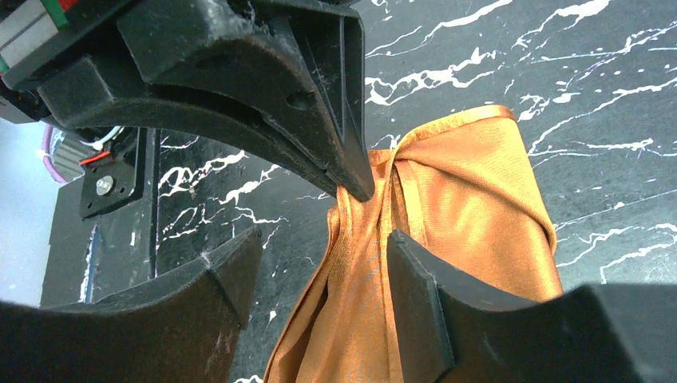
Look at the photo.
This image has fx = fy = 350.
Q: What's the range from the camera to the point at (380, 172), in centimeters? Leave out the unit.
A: 20.9
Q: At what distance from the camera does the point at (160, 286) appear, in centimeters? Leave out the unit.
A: 8.3
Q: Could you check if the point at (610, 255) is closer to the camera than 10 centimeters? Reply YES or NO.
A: NO
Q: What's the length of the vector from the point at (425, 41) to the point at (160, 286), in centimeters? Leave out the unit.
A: 24.4
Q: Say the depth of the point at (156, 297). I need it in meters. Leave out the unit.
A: 0.074
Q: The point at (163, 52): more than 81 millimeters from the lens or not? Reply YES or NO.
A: NO
